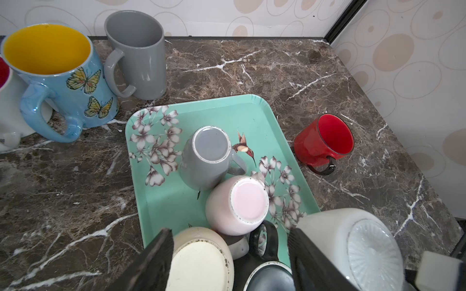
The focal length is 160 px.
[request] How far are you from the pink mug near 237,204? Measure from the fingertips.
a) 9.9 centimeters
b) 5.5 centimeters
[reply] a
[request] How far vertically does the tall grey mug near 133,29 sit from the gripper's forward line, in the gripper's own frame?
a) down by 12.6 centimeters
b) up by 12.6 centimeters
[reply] b
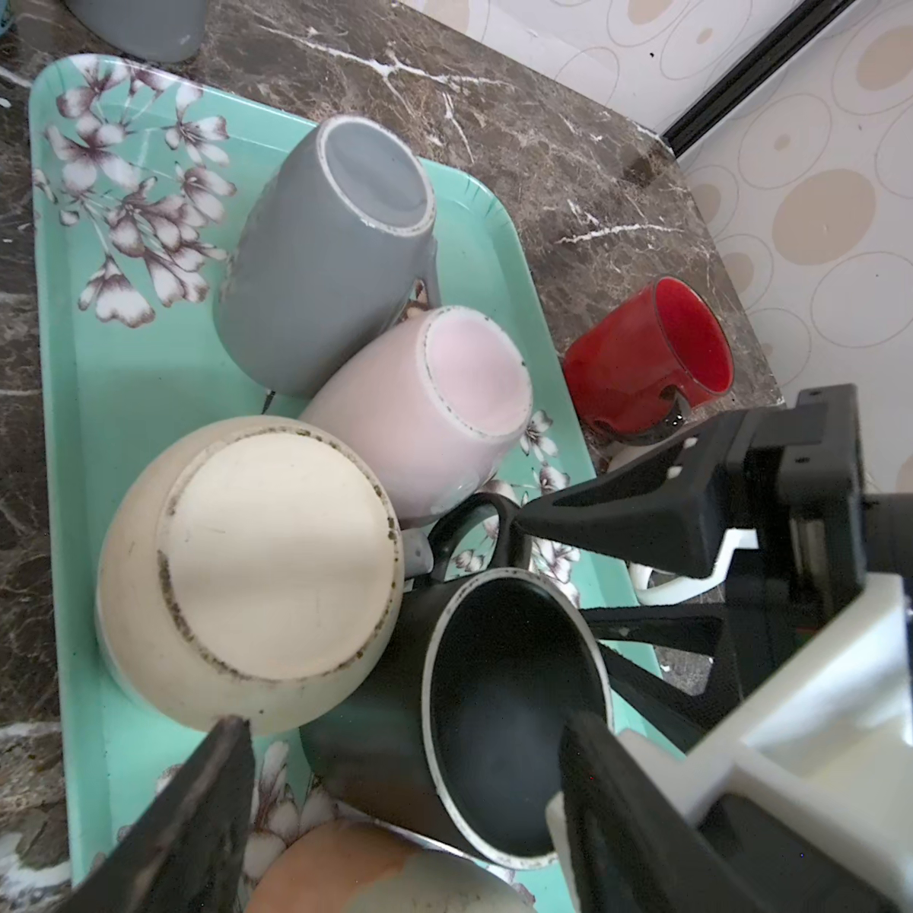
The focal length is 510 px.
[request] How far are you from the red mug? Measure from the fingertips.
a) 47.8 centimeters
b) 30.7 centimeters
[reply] b
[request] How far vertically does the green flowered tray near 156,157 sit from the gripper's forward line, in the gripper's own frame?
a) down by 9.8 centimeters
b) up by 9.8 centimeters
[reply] b
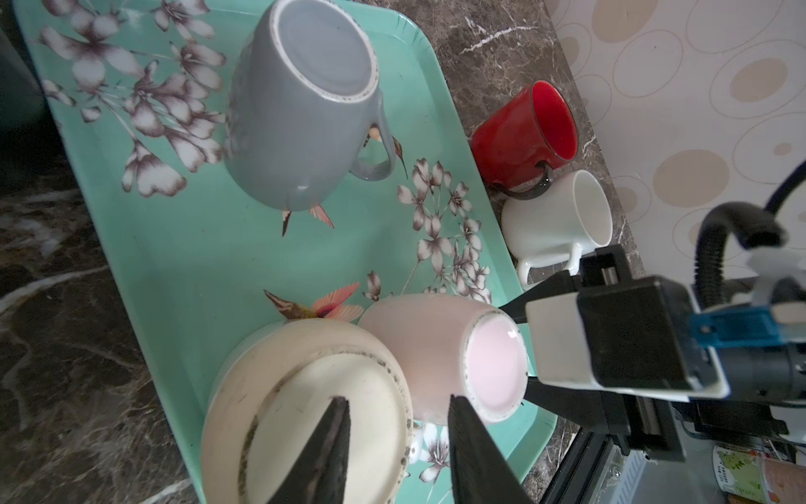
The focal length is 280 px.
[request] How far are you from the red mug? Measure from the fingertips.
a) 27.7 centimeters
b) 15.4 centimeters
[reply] a
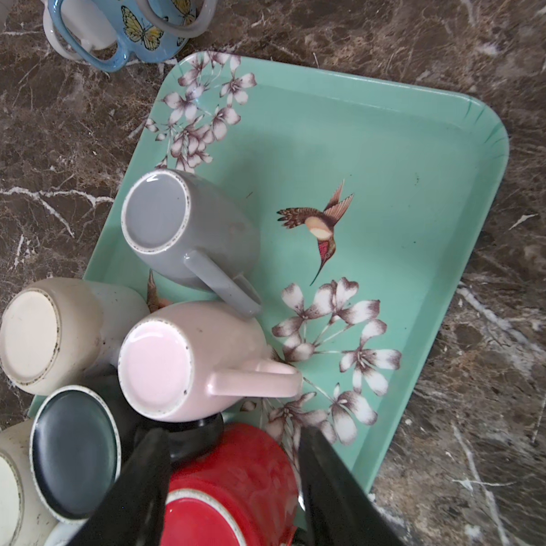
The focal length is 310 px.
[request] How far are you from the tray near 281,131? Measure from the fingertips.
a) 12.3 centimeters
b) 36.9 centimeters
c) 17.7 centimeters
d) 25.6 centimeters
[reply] d
